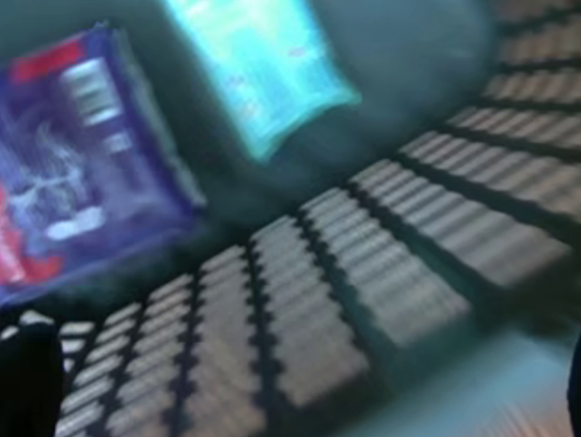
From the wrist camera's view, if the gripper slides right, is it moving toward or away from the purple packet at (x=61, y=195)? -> away from
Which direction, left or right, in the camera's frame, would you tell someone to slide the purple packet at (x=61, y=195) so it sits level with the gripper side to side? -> right
